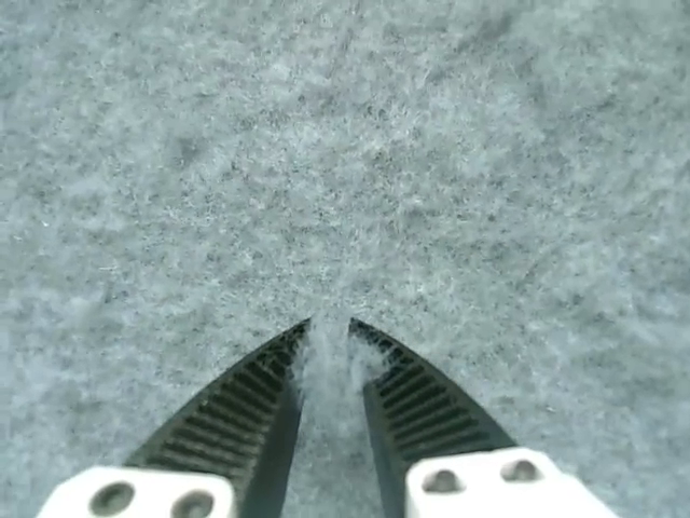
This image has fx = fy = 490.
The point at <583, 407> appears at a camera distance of 126 millimeters.
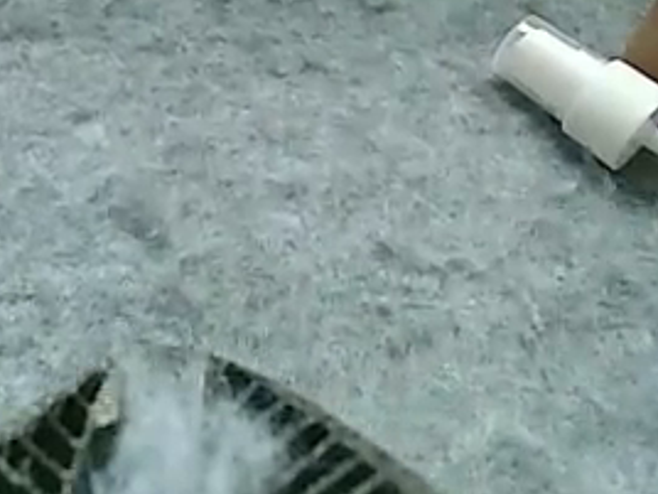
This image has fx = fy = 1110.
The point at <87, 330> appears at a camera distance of 214 millimeters.
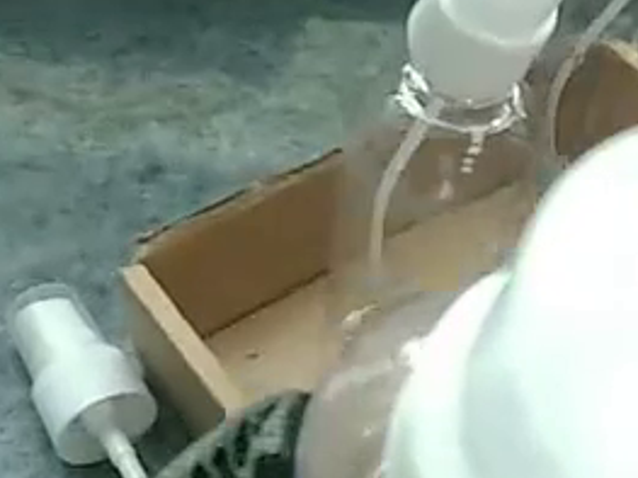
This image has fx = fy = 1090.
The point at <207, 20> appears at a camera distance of 358 millimeters.
